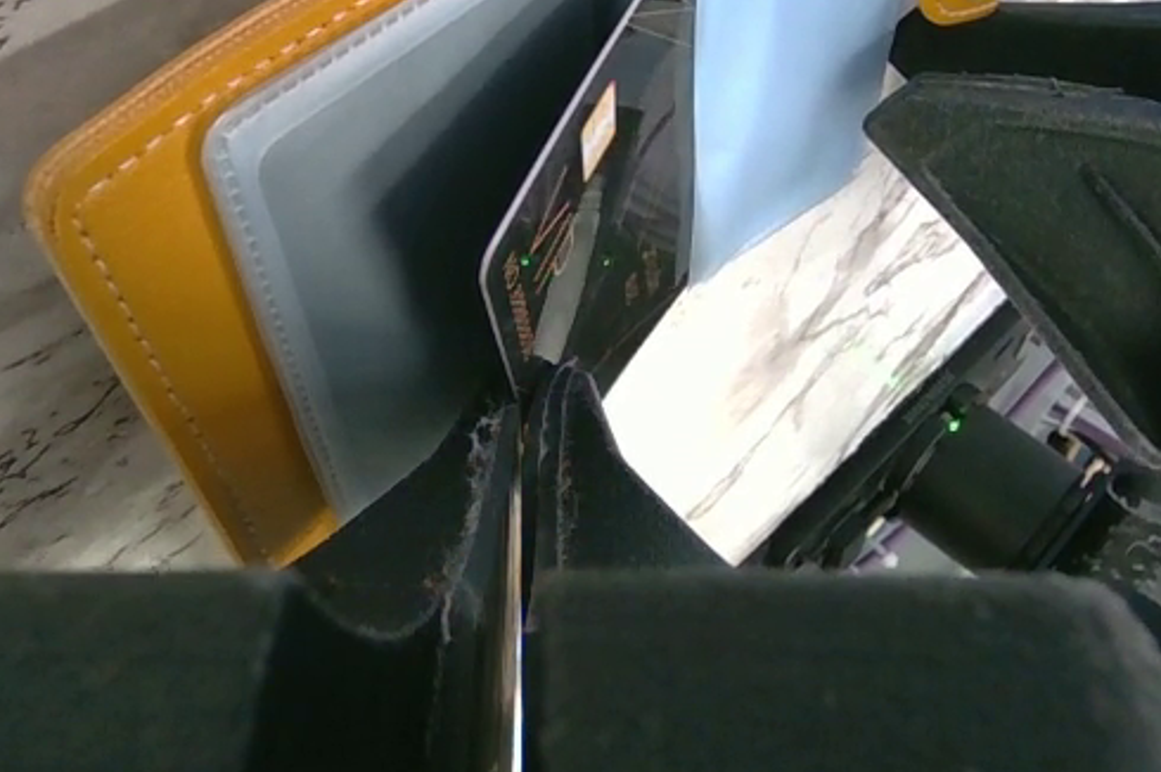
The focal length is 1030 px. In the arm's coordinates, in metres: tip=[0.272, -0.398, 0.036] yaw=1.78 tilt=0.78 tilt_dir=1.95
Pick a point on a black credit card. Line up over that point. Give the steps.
Black credit card: at (605, 190)
Spot straight below the gripper: (453, 321)
Offset right in the image ~ 0.012 m
Offset up in the image ~ 0.031 m
Image right, in the arm's axes = (cos(yaw), sin(yaw)) = (cos(1.78), sin(1.78)) = (-0.208, 0.978)
Image up, in the arm's axes = (-sin(yaw), cos(yaw)) = (-0.978, -0.208)
Move = offset right * image right + offset up * image up = 0.012 * (-0.208, 0.978) + 0.031 * (-0.978, -0.208) = (-0.033, 0.005) m
Target = tip + move = (0.272, -0.398) + (-0.033, 0.005) = (0.239, -0.393) m
Length of the move = sqrt((-0.033)**2 + 0.005**2) = 0.033 m
Lined up to begin with (within 0.02 m)? 0.033 >= 0.02, so no
